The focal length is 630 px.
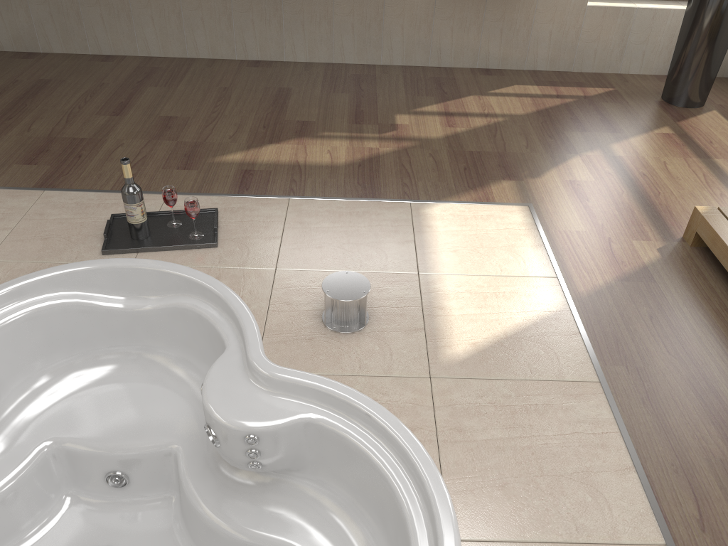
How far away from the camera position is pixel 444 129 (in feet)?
10.5

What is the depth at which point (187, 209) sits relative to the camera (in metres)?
2.24

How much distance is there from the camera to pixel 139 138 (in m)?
3.00

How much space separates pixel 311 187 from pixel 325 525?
1389 millimetres

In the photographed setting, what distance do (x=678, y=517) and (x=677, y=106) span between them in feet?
9.19

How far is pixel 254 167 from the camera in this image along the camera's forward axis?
281 cm

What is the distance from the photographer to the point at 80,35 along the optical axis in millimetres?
3868

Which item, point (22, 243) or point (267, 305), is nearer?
point (267, 305)

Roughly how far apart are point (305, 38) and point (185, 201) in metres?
2.03

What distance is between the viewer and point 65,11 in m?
3.78

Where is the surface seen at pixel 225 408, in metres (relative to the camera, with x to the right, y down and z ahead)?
(-0.39, 0.38, 1.75)

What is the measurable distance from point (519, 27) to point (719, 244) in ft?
7.08

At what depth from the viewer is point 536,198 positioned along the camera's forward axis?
8.76 feet

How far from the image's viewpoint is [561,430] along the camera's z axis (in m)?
1.67

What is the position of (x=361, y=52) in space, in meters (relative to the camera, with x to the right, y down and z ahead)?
(-0.02, -1.38, 3.93)

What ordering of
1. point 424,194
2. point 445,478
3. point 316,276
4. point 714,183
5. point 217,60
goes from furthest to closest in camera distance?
point 217,60
point 714,183
point 424,194
point 316,276
point 445,478

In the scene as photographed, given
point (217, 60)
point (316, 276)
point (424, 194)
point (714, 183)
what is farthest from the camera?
point (217, 60)

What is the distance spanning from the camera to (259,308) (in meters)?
2.03

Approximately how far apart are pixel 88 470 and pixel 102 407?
0.21 meters

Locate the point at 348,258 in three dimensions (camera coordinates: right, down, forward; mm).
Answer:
(-58, -52, 2270)

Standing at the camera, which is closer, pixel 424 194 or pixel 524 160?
pixel 424 194

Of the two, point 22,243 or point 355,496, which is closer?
point 355,496

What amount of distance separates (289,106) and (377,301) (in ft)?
5.55
